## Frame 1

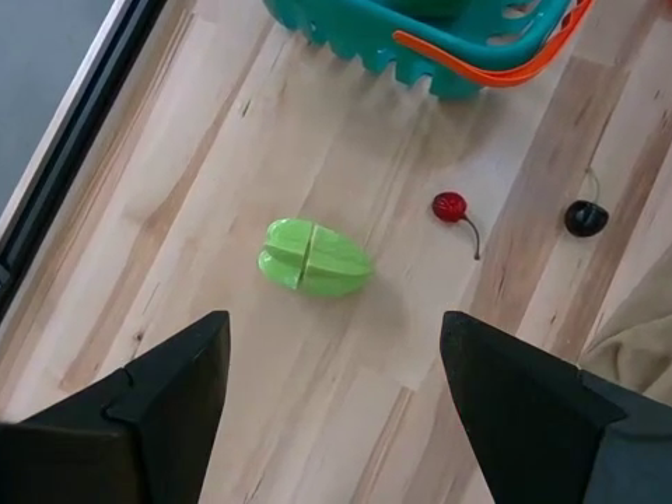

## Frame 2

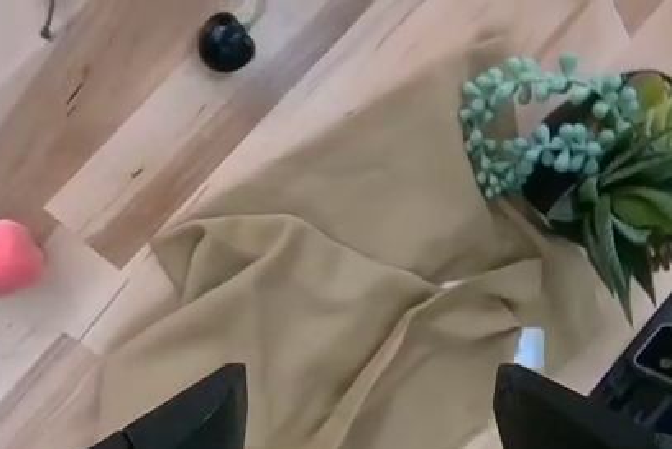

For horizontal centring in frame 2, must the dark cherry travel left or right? right
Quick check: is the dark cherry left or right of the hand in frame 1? right
